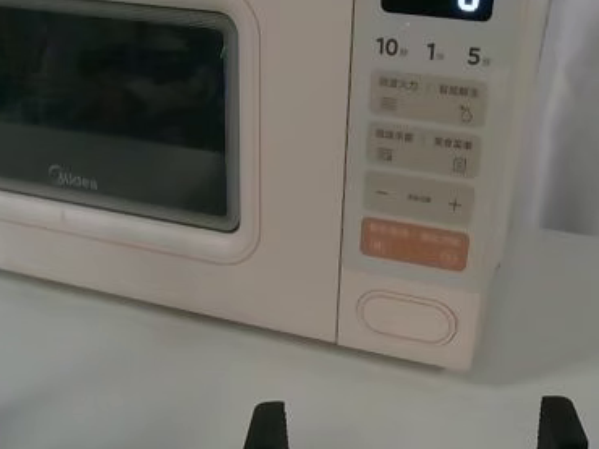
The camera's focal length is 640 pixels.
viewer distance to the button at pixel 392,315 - 36 cm
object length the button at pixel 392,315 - 6 cm
